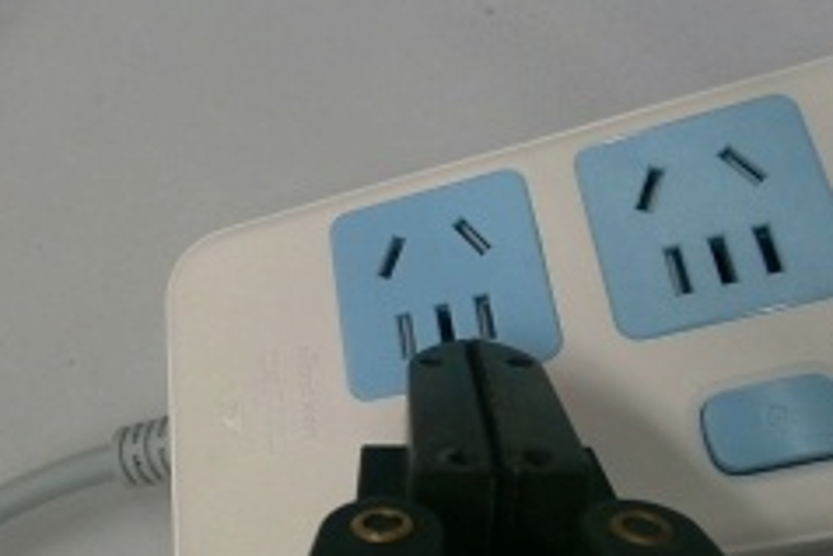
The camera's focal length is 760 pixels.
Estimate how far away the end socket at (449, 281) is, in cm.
12.3
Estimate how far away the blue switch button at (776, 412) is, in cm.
9.8
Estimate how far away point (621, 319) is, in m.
0.112
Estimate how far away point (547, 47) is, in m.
0.165
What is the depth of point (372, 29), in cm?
18.2
